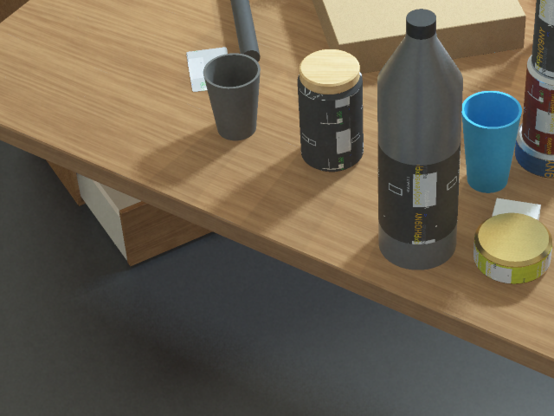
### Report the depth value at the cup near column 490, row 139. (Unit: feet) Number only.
5.5

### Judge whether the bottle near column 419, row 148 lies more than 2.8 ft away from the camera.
Yes.

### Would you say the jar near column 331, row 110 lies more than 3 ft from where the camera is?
Yes.

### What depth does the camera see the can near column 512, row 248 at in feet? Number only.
5.3

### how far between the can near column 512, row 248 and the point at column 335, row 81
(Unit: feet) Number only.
0.9

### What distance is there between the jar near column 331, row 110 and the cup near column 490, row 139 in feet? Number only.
0.6

